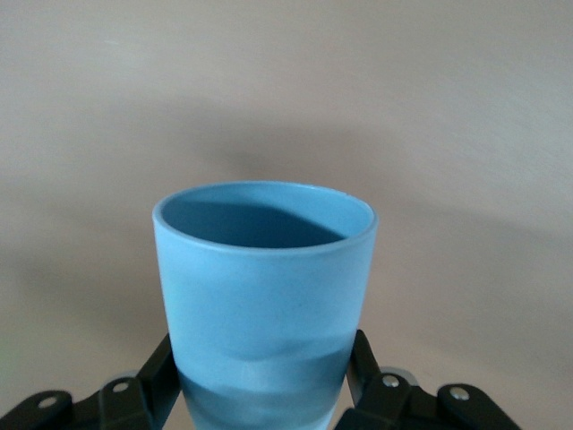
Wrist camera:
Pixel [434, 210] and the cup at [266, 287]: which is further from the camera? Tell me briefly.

Of pixel [434, 210] and the cup at [266, 287], the camera is farther from pixel [434, 210].

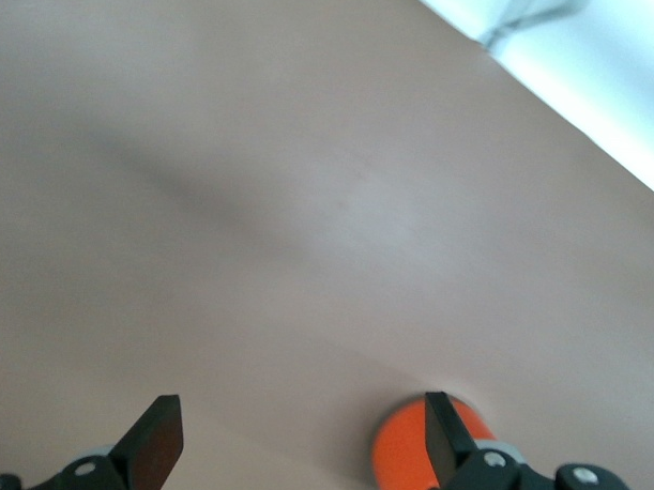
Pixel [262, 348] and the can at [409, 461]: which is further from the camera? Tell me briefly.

Of pixel [262, 348] and the can at [409, 461], the camera is farther from pixel [262, 348].

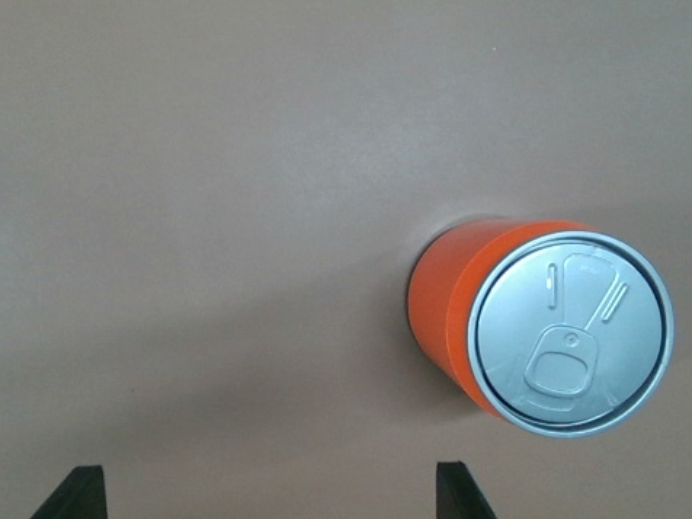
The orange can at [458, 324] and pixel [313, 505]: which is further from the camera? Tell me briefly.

Of the orange can at [458, 324] and pixel [313, 505], the camera is farther from pixel [313, 505].

